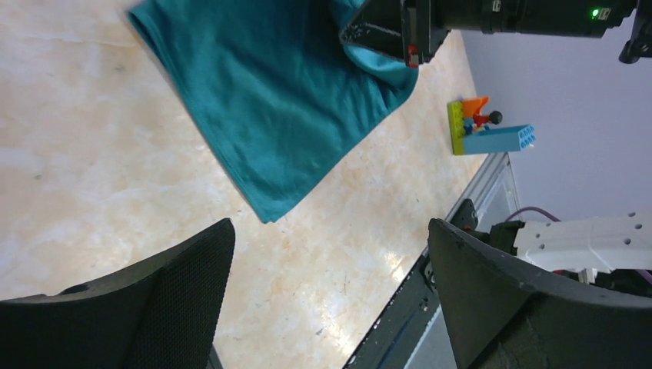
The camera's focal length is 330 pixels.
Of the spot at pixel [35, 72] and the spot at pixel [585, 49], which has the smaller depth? Closer: the spot at pixel [35, 72]
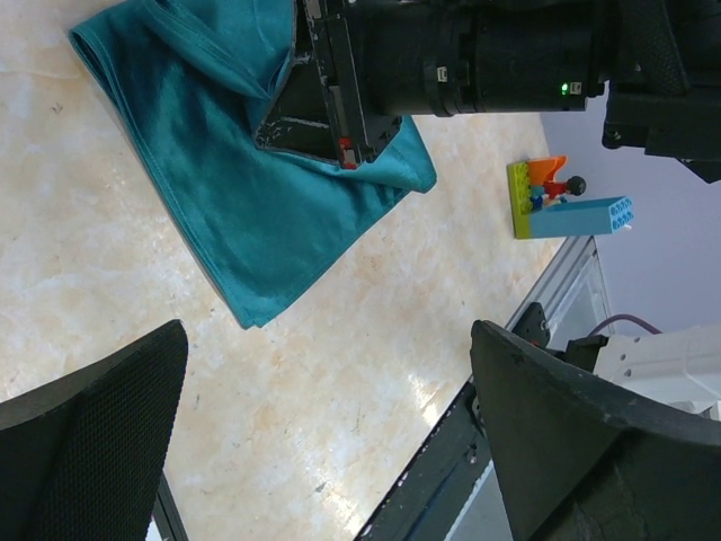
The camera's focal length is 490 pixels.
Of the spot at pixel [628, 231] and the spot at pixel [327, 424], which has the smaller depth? Closer: the spot at pixel [327, 424]
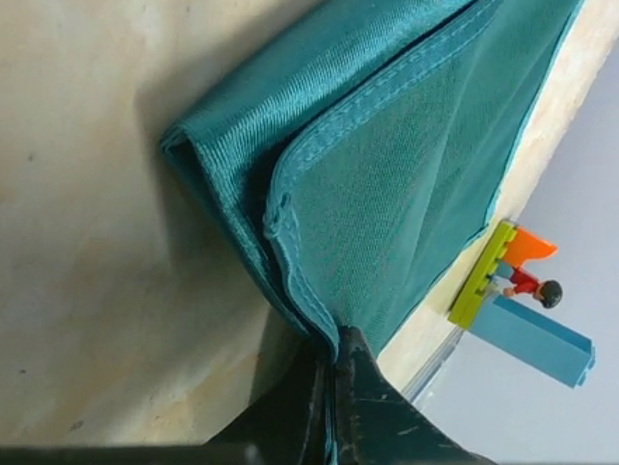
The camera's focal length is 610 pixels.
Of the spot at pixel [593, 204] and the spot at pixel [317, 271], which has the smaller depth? Closer: the spot at pixel [317, 271]
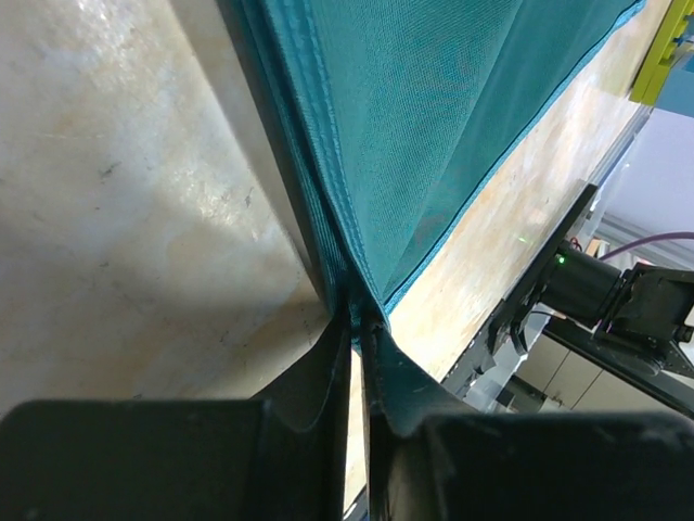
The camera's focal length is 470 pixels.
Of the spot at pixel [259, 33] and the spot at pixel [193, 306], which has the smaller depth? Closer: the spot at pixel [259, 33]
